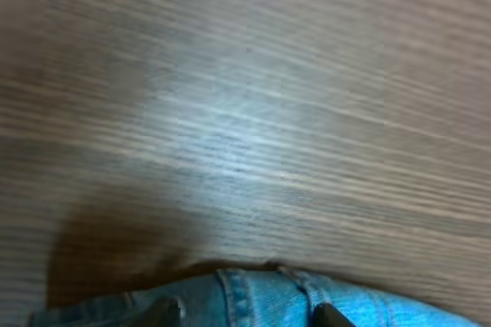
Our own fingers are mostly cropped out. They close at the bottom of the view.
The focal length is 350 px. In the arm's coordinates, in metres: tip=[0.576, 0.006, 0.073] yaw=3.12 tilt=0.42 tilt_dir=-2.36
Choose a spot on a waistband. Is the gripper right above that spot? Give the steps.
Waistband: at (257, 288)
Spot straight below the gripper: (198, 238)
Error right in the image ≈ 0.019 m
Error up in the image ≈ -0.015 m
Image right, in the arm's axes = (cos(yaw), sin(yaw)) = (cos(3.12), sin(3.12)) = (-1.000, 0.022)
Image up, in the arm's axes = (-sin(yaw), cos(yaw)) = (-0.022, -1.000)
Move = error right × image right + error up × image up = 0.019 × (-1.000, 0.022) + (-0.015) × (-0.022, -1.000) = (-0.019, 0.015) m
New position = tip + move = (0.576, 0.006) + (-0.019, 0.015) = (0.557, 0.021) m
Distance to move = √((-0.019)² + 0.015²) = 0.024 m
Lined up (within 0.02 m)? 0.024 ≥ 0.02, so no
